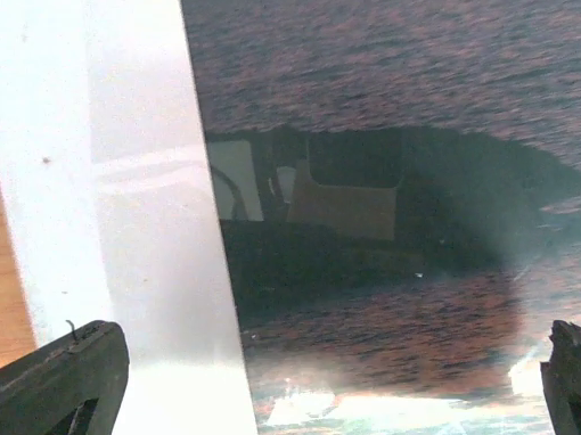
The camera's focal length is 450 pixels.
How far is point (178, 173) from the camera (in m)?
0.111
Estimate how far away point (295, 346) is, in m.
0.115
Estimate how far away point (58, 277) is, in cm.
11.5
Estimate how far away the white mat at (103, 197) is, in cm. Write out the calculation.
True span ≈ 5.5 cm
Opposite edges: (7, 215), (210, 179)
Span in the image = √((210 - 7)² + (215 - 179)²) = 206 px
Distance = focal length × true span / span in the image = 450 × 5.5 / 206 = 12.0 cm
